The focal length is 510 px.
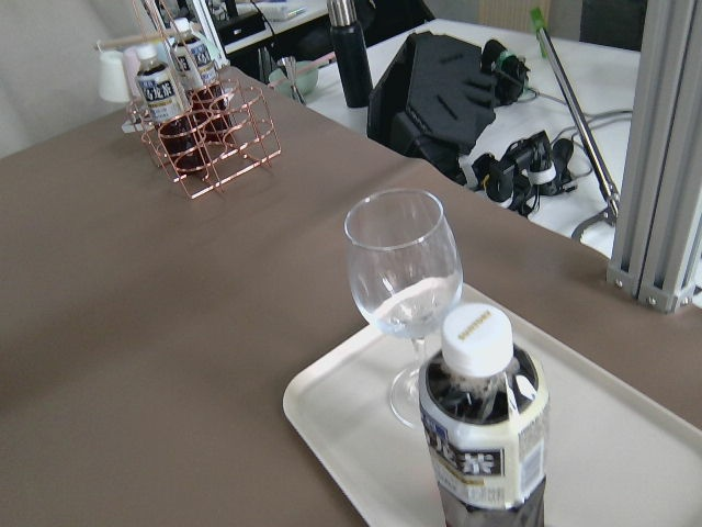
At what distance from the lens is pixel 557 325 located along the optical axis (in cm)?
51.1

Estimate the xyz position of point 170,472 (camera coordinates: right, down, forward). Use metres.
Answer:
(-0.164, 0.190, 0.457)

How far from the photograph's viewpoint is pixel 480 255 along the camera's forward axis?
24.69 inches

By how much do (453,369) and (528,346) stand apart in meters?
0.26

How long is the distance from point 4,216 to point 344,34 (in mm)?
793

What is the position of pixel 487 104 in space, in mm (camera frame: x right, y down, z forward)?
(265, -307, 993)

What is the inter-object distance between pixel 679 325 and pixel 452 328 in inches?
12.92

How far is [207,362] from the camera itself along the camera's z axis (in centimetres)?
56.3

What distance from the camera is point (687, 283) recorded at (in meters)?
0.42

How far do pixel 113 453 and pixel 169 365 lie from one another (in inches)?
4.44

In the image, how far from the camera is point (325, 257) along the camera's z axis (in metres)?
0.69

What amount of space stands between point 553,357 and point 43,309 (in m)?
0.67

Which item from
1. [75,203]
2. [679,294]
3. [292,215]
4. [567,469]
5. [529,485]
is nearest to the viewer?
[529,485]

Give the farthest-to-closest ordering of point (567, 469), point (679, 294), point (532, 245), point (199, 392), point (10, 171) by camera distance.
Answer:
1. point (10, 171)
2. point (532, 245)
3. point (199, 392)
4. point (679, 294)
5. point (567, 469)

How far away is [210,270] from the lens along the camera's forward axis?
0.71m

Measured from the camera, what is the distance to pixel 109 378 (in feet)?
1.88

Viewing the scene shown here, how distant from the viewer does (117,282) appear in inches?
28.84

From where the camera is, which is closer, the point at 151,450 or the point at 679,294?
the point at 679,294

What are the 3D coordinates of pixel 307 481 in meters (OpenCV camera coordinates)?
(-0.037, 0.184, 0.425)

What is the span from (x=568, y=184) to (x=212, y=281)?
23.80 inches

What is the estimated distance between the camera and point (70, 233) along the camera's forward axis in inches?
35.11

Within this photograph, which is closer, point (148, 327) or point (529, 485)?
point (529, 485)

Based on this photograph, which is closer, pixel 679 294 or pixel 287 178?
pixel 679 294
